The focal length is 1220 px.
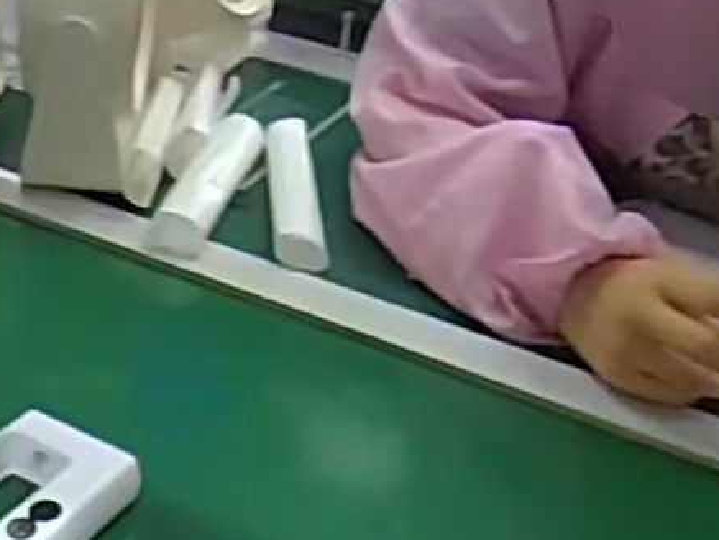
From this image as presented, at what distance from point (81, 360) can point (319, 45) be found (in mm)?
352

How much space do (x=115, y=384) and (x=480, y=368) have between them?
0.324 meters

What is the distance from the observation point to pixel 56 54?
72.9cm

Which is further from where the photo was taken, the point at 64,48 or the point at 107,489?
the point at 64,48

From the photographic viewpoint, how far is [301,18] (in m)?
1.060

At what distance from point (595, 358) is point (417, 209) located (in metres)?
0.146

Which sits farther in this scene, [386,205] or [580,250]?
[386,205]

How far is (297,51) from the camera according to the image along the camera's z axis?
1.052 meters

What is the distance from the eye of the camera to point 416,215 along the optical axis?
2.437 ft

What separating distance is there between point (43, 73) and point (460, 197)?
26.2 cm

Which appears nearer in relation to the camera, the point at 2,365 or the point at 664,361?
the point at 664,361

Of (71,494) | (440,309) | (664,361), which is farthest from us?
(440,309)

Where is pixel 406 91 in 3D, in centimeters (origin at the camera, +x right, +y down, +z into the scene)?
(3.0, -11.7, 80.8)

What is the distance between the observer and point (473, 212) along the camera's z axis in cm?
72.2

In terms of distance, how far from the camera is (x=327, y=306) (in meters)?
0.716

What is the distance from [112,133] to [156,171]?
53 millimetres

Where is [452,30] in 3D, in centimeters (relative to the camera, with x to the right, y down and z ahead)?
(6.0, -15.7, 81.5)

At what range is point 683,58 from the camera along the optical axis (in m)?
0.817

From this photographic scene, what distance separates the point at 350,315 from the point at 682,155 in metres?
0.265

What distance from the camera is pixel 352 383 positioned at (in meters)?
1.338

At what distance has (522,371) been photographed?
68.2 centimetres

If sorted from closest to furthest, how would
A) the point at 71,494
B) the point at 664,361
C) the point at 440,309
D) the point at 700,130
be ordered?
the point at 71,494 → the point at 664,361 → the point at 440,309 → the point at 700,130

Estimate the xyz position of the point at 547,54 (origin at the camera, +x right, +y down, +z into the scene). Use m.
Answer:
(0.118, -0.136, 0.793)
